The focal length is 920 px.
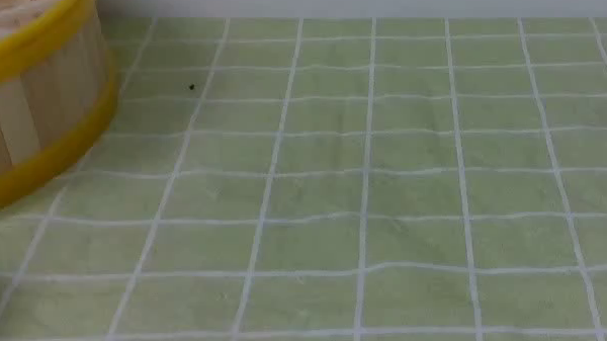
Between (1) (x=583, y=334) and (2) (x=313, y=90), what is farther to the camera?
(2) (x=313, y=90)

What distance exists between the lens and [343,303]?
14.34 inches

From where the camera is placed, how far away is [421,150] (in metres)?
0.463

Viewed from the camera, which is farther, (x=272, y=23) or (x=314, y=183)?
(x=272, y=23)

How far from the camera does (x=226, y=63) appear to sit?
563 millimetres

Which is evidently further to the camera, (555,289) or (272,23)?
(272,23)

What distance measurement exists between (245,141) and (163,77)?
0.093 m

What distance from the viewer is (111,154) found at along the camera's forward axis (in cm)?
48.0

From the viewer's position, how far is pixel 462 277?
1.222 feet

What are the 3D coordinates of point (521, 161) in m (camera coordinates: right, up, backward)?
(0.108, 0.005, -0.447)

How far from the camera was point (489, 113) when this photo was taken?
0.490 m

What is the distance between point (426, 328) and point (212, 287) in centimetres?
9.1

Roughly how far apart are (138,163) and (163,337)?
0.135m

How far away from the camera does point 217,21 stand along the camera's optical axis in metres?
0.619

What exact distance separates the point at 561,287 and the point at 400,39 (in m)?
0.255

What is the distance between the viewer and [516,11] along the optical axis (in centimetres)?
59.3

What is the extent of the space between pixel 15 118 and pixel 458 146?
0.687ft

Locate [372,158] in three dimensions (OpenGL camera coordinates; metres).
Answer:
(0.035, 0.006, -0.460)

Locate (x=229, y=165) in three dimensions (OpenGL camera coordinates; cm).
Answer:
(-3.6, 0.2, -46.2)

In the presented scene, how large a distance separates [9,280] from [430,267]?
17.3cm

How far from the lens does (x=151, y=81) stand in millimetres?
549
